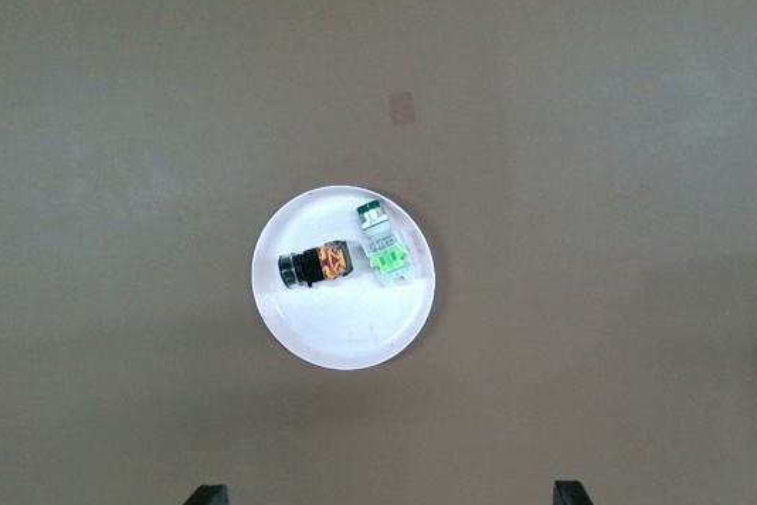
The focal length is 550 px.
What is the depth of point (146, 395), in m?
0.598
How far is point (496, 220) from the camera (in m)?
0.546
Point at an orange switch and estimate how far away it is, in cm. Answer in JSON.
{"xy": [319, 265], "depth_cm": 53.4}
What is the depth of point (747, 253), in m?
0.534
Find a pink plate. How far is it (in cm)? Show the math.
Location: (343, 341)
Edge pixels: (251, 278), (435, 278)
Size in the image = 435 − 251 = 184 px
True size ≈ 18.7 cm
Distance from the camera = focal length × true size / size in the image = 550 × 18.7 / 184 = 55.9 cm
